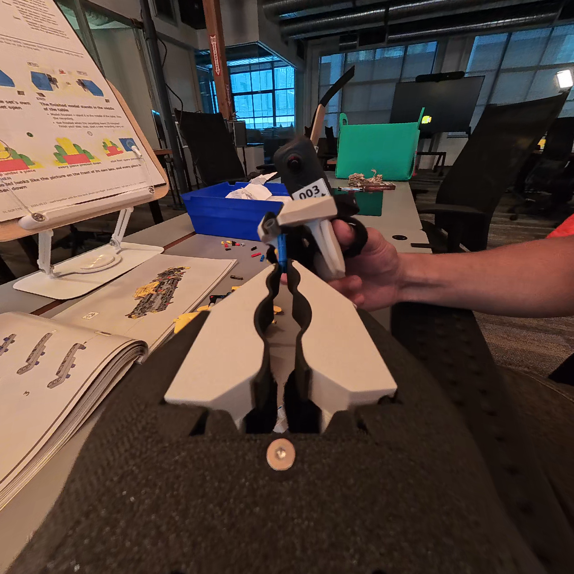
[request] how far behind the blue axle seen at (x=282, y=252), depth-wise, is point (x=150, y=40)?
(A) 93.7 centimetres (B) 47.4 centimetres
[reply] (B)
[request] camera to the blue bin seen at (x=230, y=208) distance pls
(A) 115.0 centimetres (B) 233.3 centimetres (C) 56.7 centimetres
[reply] (C)
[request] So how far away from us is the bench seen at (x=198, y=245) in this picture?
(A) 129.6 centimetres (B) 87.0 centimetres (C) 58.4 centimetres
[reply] (C)
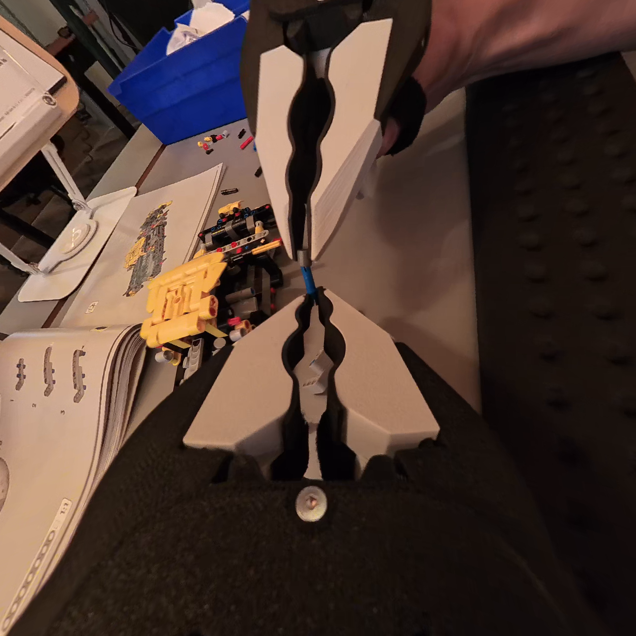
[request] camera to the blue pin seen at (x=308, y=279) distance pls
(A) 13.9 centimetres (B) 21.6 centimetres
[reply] (A)
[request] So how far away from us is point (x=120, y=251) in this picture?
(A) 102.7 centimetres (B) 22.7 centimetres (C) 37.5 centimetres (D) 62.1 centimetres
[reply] (C)
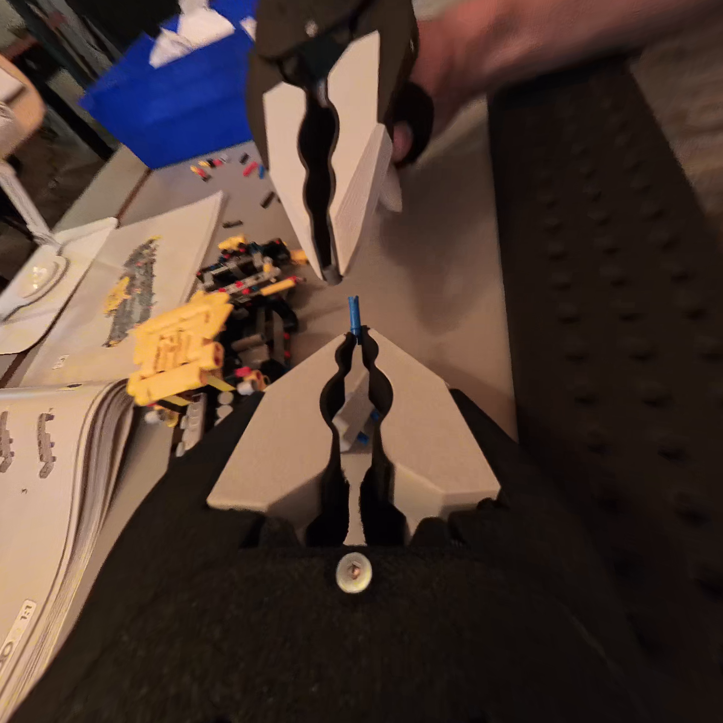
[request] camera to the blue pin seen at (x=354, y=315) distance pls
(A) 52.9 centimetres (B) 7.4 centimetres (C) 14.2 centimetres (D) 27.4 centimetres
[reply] (C)
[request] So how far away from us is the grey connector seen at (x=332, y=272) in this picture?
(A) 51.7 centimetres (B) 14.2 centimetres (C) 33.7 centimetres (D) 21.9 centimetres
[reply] (B)
